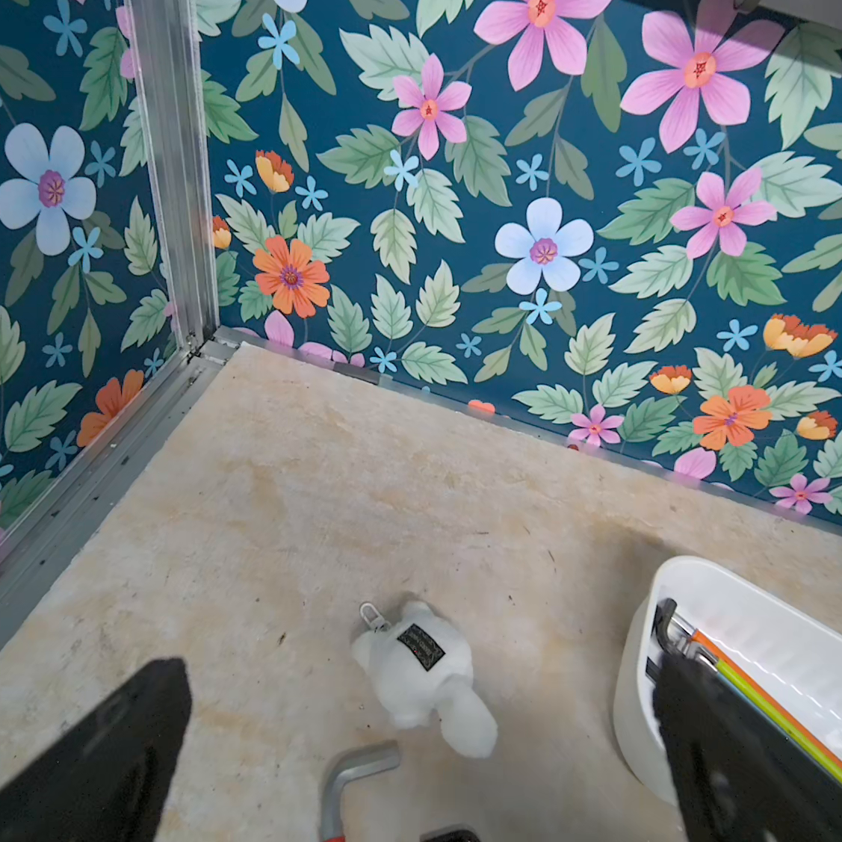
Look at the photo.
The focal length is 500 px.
In this wrist-cam shot, is the white storage box at pixel column 639, row 692 right of the fingers? True or false?
Answer: true
Please report the up or down distance, in the wrist camera image, between the gripper's pointing line and the white storage box at pixel column 639, row 692. Report lengths in centimetres. Round it. Count up as positive.
Answer: -22
How far are you from the small white plush toy at pixel column 421, row 679? Measure from the fingertips. Report lengths in centimetres. Round it.
Answer: 25
